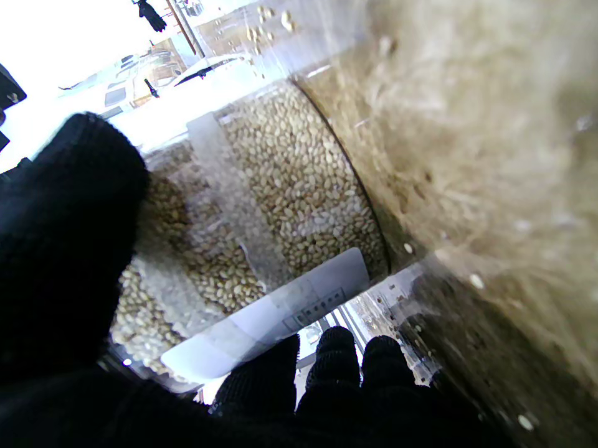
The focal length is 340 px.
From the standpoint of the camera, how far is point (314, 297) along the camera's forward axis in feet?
0.29

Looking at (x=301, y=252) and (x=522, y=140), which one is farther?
(x=301, y=252)

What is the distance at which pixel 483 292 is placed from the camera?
0.06m

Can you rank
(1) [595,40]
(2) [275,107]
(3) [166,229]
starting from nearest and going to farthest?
(1) [595,40] < (3) [166,229] < (2) [275,107]

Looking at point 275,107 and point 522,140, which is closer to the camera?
point 522,140

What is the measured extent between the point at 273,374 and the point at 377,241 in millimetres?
52

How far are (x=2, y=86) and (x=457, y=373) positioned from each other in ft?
0.69

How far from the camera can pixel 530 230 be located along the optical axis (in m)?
0.04

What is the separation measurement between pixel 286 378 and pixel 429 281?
0.06 metres

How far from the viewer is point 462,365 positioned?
0.09 m

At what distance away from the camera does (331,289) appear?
0.09 m

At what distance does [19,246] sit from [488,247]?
7.5 centimetres

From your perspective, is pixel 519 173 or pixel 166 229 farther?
pixel 166 229

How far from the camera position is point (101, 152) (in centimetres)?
7.1

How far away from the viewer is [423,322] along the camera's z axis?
0.10 meters

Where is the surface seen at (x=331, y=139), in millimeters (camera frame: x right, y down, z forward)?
(9, -23, 93)

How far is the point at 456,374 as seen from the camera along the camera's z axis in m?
0.09

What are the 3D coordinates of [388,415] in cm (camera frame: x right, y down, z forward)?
(2.3, 4.9, 8.5)

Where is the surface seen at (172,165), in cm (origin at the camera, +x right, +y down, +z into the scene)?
(-3.4, -1.6, 9.5)

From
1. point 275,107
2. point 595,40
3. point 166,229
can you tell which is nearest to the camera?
point 595,40

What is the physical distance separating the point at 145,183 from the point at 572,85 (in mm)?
79

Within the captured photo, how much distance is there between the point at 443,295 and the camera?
0.08 meters
